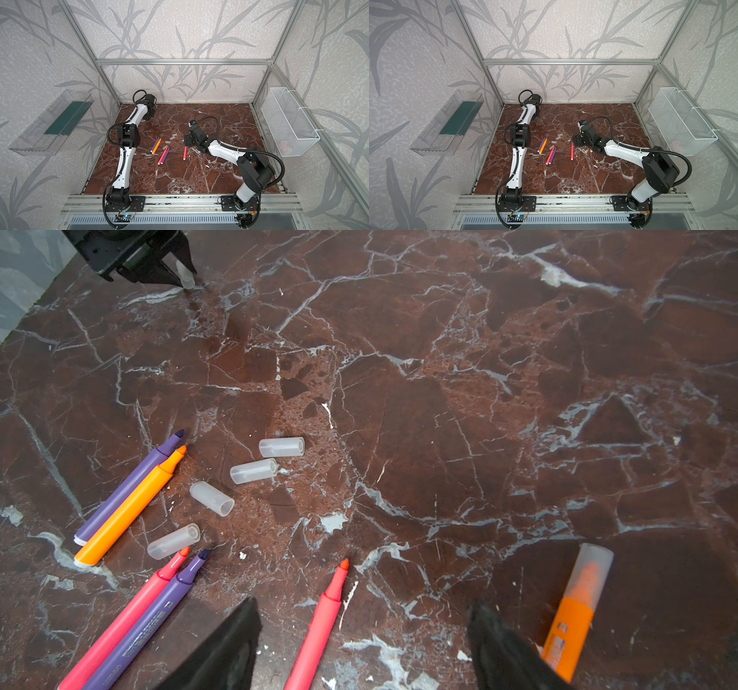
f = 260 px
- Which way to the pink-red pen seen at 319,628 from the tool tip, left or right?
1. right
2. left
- 2
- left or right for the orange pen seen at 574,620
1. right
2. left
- 1
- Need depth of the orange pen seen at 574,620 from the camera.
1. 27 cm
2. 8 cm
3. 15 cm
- 3
